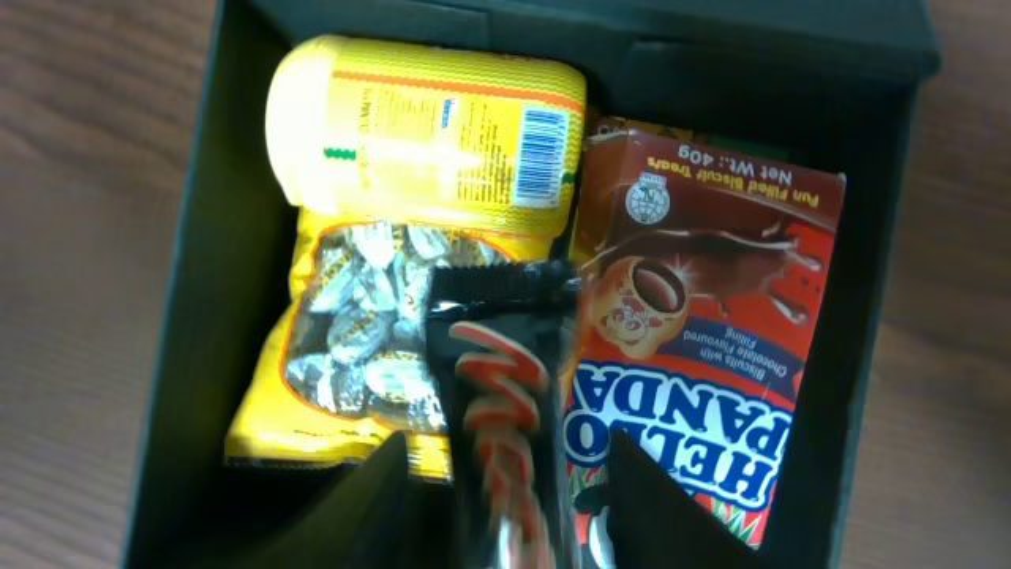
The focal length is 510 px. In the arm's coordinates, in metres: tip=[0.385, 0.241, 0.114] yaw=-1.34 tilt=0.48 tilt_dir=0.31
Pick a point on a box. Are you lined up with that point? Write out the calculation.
Box: at (792, 73)
Where the gripper would land: (499, 470)
Offset right in the picture ≈ 0.079 m
Offset up in the picture ≈ 0.096 m
Picture right, in the arm's axes = (cos(yaw), sin(yaw)) = (cos(-1.34), sin(-1.34)) = (0.229, -0.973)
Picture up, in the arm's axes = (-sin(yaw), cos(yaw)) = (0.973, 0.229)
Move = offset right × picture right + offset up × picture up = 0.079 × (0.229, -0.973) + 0.096 × (0.973, 0.229) = (0.111, -0.055) m
Goal = tip + move = (0.385, 0.241) + (0.111, -0.055) = (0.496, 0.186) m
Distance to move = √(0.111² + (-0.055)²) = 0.124 m
Lined up (within 0.02 m)? 0.124 ≥ 0.02, so no
